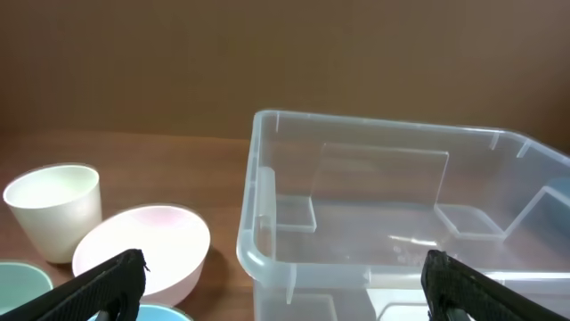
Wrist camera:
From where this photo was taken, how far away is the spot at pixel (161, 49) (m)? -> 0.521
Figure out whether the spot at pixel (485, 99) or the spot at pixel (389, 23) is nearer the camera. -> spot at pixel (389, 23)
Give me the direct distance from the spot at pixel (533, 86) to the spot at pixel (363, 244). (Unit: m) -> 0.594
